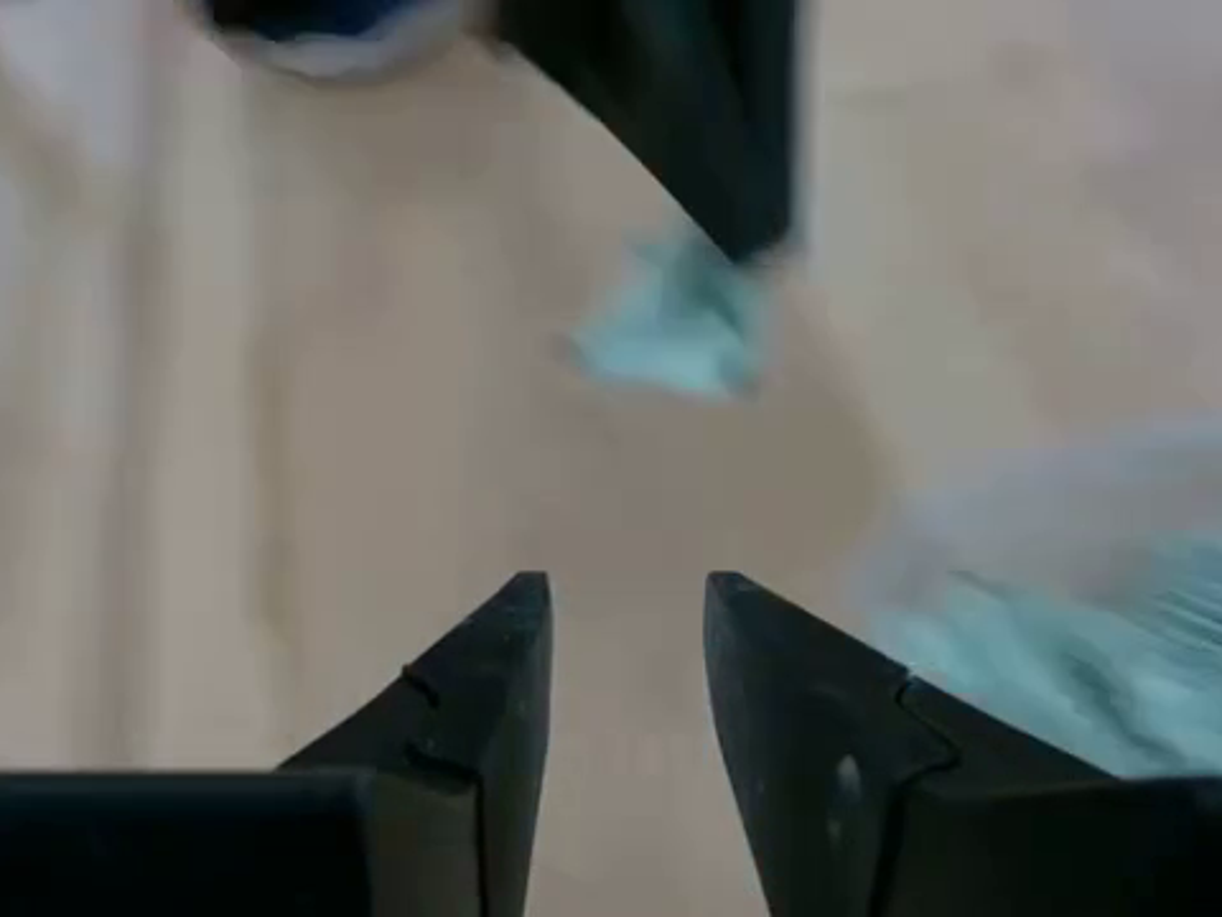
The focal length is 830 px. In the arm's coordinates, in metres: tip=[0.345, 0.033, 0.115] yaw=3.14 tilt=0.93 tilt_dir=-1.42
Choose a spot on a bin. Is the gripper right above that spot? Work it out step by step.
Bin: at (1151, 587)
Where the gripper would land: (679, 779)
Gap right in the picture ≈ 0.123 m
Gap up in the picture ≈ 0.041 m
Picture right, in the arm's axes = (cos(yaw), sin(yaw)) = (cos(3.14), sin(3.14)) = (-1.000, 0.002)
Picture up, in the arm's axes = (-sin(yaw), cos(yaw)) = (-0.002, -1.000)
Move = gap right × picture right + gap up × picture up = 0.123 × (-1.000, 0.002) + 0.041 × (-0.002, -1.000) = (-0.123, -0.041) m
Target = tip + move = (0.345, 0.033) + (-0.123, -0.041) = (0.222, -0.008) m
Length of the move = √((-0.123)² + (-0.041)²) = 0.130 m
Lined up (within 0.02 m)? 0.130 ≥ 0.02, so no
